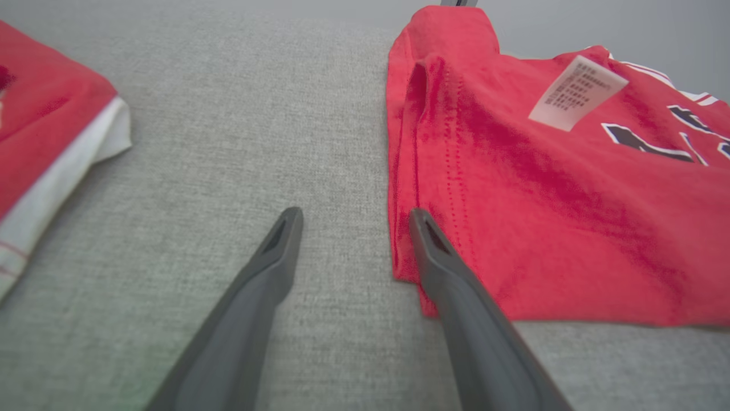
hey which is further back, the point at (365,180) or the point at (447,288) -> The point at (365,180)
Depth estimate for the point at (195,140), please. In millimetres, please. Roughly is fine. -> 117 mm
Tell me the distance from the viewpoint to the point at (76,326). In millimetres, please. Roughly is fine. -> 71 mm
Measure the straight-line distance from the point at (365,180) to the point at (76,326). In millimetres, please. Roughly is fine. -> 101 mm
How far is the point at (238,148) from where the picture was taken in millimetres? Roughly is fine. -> 119 mm
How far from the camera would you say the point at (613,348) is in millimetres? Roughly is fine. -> 94 mm
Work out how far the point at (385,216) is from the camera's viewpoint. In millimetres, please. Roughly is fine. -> 109 mm
